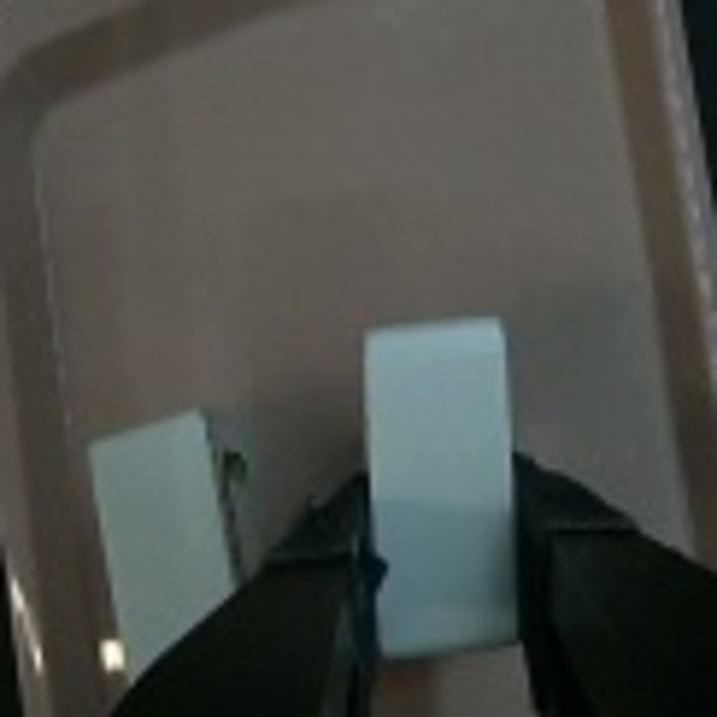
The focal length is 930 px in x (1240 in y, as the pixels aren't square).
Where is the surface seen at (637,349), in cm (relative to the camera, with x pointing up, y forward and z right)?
(0.1, 20.0, 6.1)

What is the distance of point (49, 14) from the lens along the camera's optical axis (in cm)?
20.0

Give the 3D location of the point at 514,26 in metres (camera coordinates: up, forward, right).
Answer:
(0.055, 0.207, 0.035)

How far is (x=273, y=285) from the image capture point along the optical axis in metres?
0.206

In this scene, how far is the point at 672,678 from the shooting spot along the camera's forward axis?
0.273 feet

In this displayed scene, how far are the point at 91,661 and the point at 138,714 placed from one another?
125 millimetres

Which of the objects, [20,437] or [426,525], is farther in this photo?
[20,437]

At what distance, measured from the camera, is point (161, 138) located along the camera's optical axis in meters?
0.208

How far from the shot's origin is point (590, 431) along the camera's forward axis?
20.0cm

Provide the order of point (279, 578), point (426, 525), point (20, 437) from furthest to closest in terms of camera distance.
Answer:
point (20, 437) > point (426, 525) > point (279, 578)

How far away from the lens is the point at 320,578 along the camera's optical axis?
107 mm

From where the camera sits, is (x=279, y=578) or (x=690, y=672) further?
(x=279, y=578)

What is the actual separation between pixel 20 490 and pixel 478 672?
101 mm

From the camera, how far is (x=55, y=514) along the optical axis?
0.200 m

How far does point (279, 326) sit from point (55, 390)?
0.050 metres

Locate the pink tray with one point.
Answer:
(290, 126)

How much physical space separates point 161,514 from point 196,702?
83 mm

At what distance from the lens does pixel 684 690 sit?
81mm
